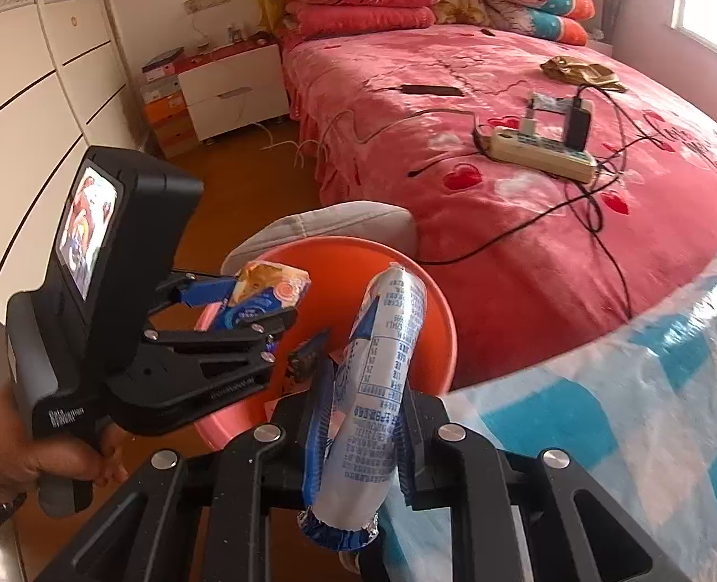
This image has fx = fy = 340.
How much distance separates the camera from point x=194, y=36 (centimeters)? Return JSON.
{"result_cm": 133.5}
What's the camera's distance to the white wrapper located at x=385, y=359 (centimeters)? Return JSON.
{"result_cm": 9.7}
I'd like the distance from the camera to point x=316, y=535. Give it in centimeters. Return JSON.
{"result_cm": 8.7}
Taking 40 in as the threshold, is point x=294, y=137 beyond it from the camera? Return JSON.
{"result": true}
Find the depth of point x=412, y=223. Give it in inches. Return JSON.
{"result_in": 17.0}
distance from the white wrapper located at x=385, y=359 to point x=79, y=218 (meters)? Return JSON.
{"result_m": 0.128}
